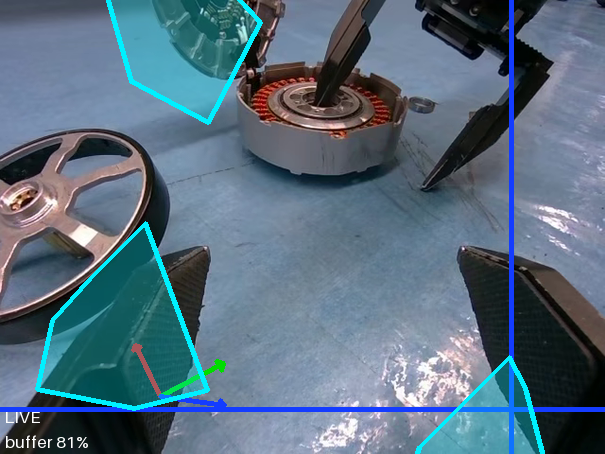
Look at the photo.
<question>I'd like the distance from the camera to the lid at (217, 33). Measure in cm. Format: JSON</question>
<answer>{"result_cm": 19.5}</answer>
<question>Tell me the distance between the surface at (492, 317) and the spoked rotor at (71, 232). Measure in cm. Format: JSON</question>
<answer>{"result_cm": 12.7}</answer>
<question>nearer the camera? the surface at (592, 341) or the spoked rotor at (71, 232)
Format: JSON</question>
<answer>{"result": "surface at (592, 341)"}</answer>
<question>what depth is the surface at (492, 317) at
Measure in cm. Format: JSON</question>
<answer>{"result_cm": 8.8}</answer>
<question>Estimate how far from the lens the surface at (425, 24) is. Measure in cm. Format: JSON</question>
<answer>{"result_cm": 19.5}</answer>
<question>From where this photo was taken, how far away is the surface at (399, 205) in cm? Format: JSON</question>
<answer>{"result_cm": 19.1}</answer>
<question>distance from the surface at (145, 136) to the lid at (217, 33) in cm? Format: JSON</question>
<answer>{"result_cm": 7.3}</answer>
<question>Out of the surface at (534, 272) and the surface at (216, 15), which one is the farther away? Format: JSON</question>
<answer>{"result": "surface at (216, 15)"}</answer>
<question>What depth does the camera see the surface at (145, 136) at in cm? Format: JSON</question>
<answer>{"result_cm": 22.1}</answer>
